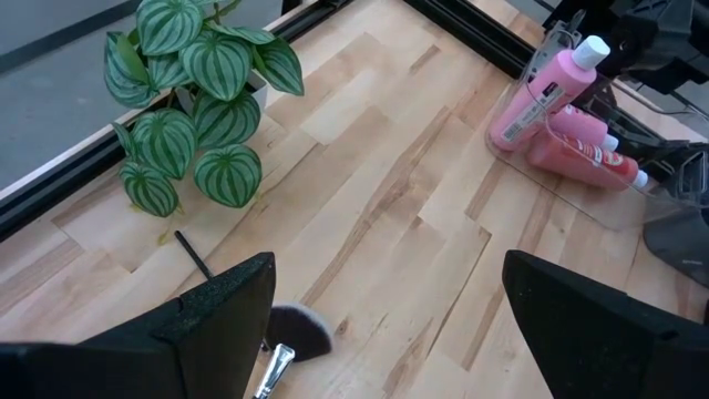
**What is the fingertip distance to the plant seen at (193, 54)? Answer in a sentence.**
The straight-line distance between the gripper tips and the plant seen at (193, 54) is 26.1 centimetres.

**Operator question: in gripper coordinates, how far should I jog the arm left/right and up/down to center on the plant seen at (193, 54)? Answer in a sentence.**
In gripper coordinates, pointing the fingers straight at the plant seen at (193, 54) calls for a shift of 14.1 centimetres left and 6.9 centimetres up.

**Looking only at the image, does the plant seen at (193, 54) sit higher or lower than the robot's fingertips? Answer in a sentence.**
In the image, the plant seen at (193, 54) appears higher than the robot's fingertips.

